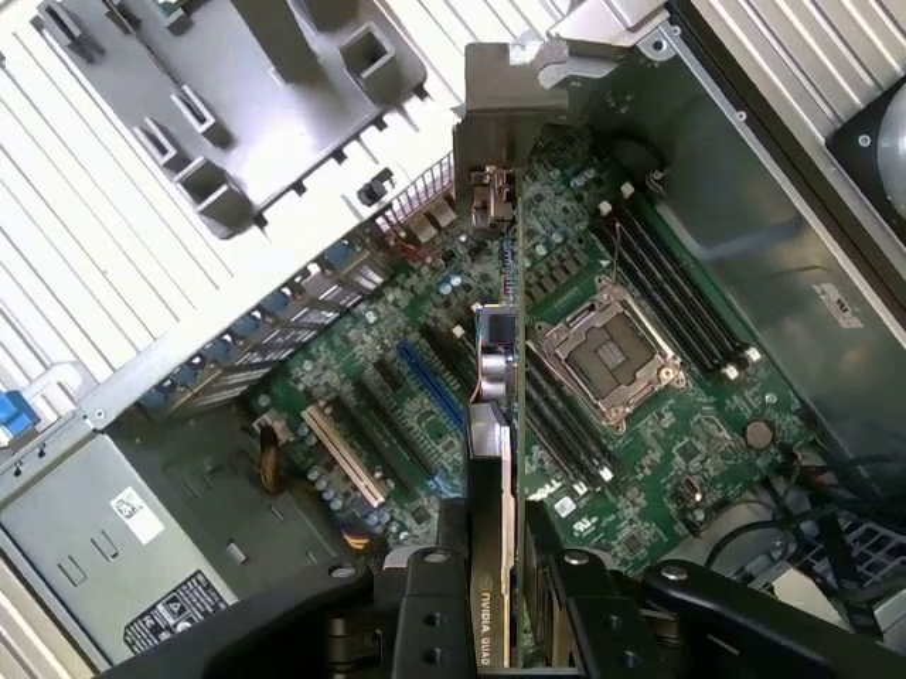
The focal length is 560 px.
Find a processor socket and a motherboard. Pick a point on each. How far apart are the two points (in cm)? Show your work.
Processor socket: at (605, 350), depth ≈ 40.7 cm
Motherboard: at (658, 410), depth ≈ 40.9 cm
Difference across the image ≈ 6.0 cm
Depth difference = 40.9 − 40.7 = 0.2 cm
Total distance = √(difference across the image² + depth difference²) = √(6.0² + 0.2²) = 6.0 cm
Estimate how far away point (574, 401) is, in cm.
40.8
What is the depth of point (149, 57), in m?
0.416
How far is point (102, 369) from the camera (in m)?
0.428
